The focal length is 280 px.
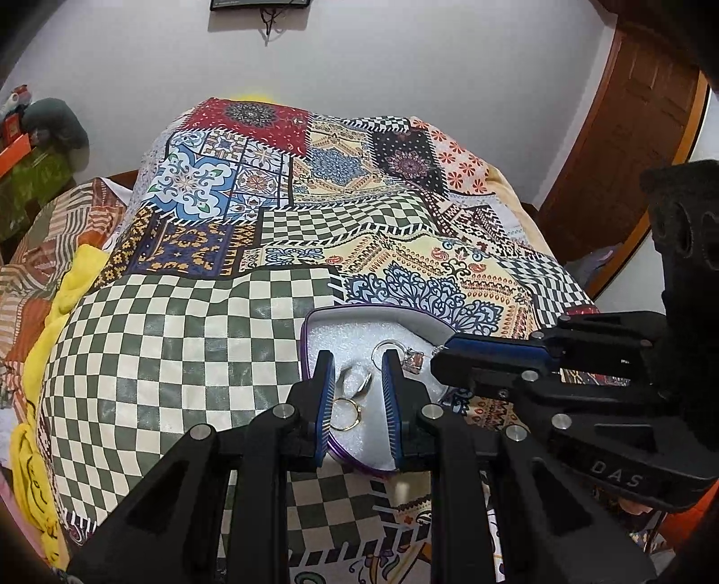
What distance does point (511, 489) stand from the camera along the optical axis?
49mm

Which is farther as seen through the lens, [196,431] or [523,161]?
[523,161]

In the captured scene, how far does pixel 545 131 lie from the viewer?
1339 mm

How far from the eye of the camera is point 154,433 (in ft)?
0.344

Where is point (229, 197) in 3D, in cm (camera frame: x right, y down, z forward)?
(-17.0, -11.9, 31.7)

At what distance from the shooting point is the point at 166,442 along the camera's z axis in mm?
106

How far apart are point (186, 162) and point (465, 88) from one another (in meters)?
1.416

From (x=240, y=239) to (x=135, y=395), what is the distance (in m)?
0.184

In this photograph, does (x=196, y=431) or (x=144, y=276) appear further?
(x=144, y=276)

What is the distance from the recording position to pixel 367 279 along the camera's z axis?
20.8 cm

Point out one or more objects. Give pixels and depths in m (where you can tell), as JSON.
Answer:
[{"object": "patchwork bedspread", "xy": [225, 315], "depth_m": 0.160}, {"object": "purple-rimmed jewelry box", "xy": [315, 317], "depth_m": 0.159}, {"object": "gold ring", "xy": [347, 414]}, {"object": "wooden door", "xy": [629, 157]}, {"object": "yellow blanket", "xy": [72, 288]}, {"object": "silver ring", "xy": [360, 382]}]

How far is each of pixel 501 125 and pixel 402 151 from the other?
125.9cm

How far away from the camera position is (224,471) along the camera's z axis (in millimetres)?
62

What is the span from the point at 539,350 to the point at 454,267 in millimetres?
160

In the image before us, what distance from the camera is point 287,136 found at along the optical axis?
453mm

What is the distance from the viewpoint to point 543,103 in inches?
45.69

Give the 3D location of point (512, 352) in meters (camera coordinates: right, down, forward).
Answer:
(0.068, 0.028, 0.108)

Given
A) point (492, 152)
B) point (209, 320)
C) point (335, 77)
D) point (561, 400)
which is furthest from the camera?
point (492, 152)
